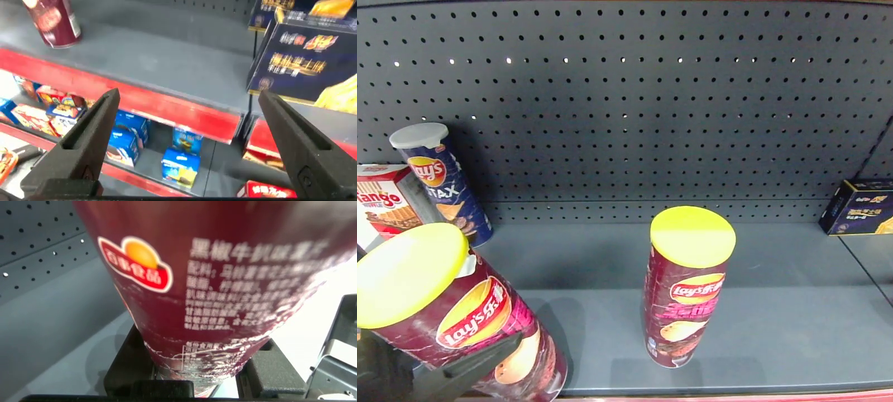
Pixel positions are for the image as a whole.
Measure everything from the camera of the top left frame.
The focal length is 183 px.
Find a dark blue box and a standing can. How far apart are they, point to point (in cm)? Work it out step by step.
Dark blue box: pixel (302, 61), depth ≈ 21.1 cm
Standing can: pixel (56, 22), depth ≈ 29.0 cm
Difference across the image ≈ 35.0 cm
Depth difference = 29.0 − 21.1 = 7.9 cm
Total distance = √(difference across the image² + depth difference²) = √(35.0² + 7.9²) = 35.9 cm
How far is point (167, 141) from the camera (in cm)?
64.1
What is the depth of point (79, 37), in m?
0.33
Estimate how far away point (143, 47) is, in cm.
32.6
